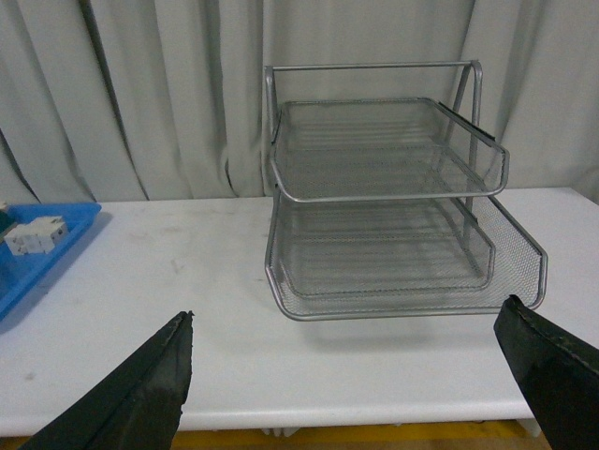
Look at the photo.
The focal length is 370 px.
How far back from the lens is point (527, 44)?
About 597 millimetres.

How much distance lies between point (81, 197) and point (52, 270), point to point?
About 237 millimetres.

What is the distance between the camera and point (207, 113)?
About 648 millimetres.

From the viewpoint of this shot, is point (215, 50) under 800 millimetres away? (yes/no)
Yes.

Please tell me whether point (81, 197) or point (52, 270) is farther from the camera.
Point (81, 197).

